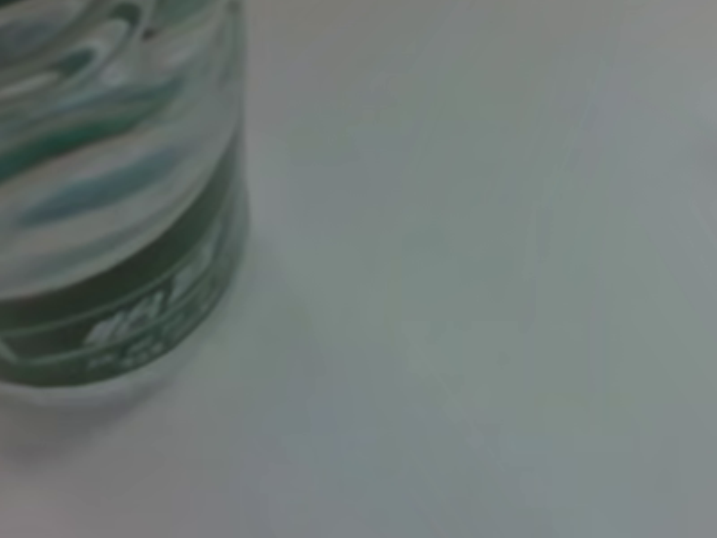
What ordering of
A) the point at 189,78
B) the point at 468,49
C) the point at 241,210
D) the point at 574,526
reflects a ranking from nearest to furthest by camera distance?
the point at 189,78 → the point at 241,210 → the point at 574,526 → the point at 468,49

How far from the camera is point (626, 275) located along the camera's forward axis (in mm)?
218

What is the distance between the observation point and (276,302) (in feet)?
0.689

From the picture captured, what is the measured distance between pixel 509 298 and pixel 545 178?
27 millimetres

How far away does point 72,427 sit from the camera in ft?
0.656

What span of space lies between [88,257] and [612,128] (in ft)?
0.428

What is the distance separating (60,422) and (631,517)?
107mm

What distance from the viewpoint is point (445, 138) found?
22.3 centimetres

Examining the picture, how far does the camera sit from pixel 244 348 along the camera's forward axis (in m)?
0.207

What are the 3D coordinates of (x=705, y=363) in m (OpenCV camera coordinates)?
(0.068, 0.019, 0.214)

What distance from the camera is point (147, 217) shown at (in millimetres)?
135

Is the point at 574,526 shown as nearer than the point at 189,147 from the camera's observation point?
No

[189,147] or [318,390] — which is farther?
[318,390]

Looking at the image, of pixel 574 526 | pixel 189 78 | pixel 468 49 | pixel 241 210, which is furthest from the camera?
pixel 468 49

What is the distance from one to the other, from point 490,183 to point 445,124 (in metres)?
0.015

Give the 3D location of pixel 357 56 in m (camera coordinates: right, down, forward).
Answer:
(0.000, -0.044, 0.227)

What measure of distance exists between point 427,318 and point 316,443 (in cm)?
3.3

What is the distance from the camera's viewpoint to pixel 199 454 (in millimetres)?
200

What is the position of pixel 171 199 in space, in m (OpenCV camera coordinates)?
(-0.023, -0.009, 0.137)

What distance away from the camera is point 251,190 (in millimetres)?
216

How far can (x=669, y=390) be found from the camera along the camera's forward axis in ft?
0.695

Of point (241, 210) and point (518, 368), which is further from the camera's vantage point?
point (518, 368)

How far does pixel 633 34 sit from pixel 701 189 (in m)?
0.037
